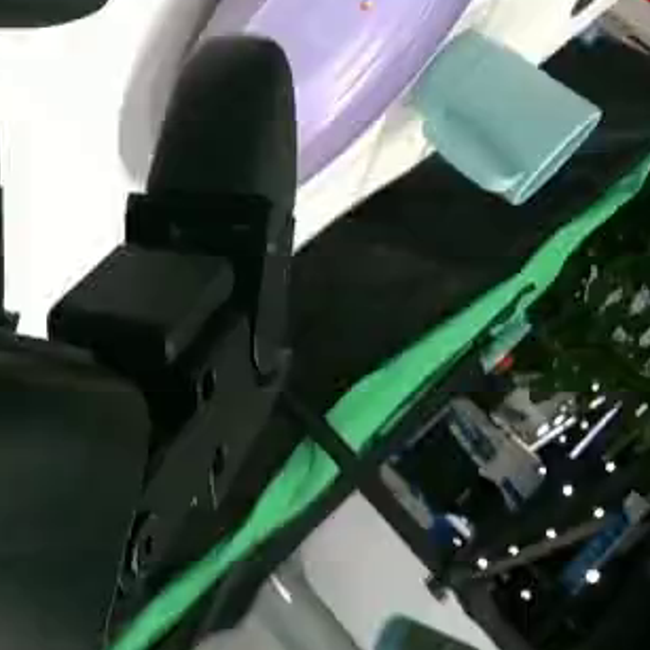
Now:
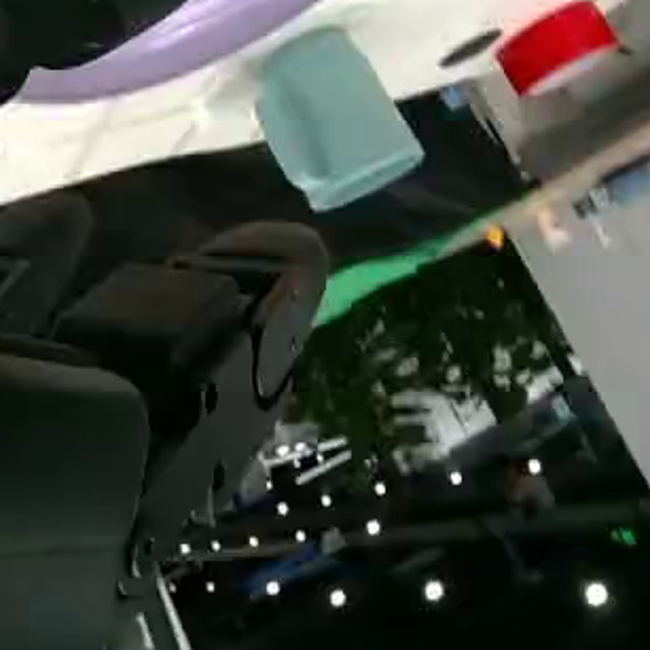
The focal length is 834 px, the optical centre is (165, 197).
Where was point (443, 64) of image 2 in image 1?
[574, 12]
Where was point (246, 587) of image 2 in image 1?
[564, 583]
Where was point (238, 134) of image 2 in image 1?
[410, 157]
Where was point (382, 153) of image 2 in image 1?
[565, 134]
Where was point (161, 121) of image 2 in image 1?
[340, 177]
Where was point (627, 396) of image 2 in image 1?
out of view
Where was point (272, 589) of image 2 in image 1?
[592, 577]
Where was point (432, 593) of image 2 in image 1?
out of view
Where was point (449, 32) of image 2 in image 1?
out of view
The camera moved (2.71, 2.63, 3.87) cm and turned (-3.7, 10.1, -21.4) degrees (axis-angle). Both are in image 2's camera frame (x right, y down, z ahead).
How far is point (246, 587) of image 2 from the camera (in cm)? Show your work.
In image 1: (564, 583)
Lens distortion: too large to triangulate
Estimated depth: about 550.6 cm
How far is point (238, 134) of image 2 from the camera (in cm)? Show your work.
In image 1: (410, 157)
Lens distortion: small
With the camera's turn undone = (410, 157) rotated by (3.7, -10.1, 21.4) degrees = (268, 169)
Disparity in y = 169 - 134 = 35 px
Pixels from centre = 169 - 197 = -28 px
Depth = (focal length * move down - pixels from centre * move ahead) / disparity = (834 * 2.63 - (-28) * 3.87) / 35 = (2193.42 - (-108.36)) / 35 = 2301.78 / 35 = 65.8 cm
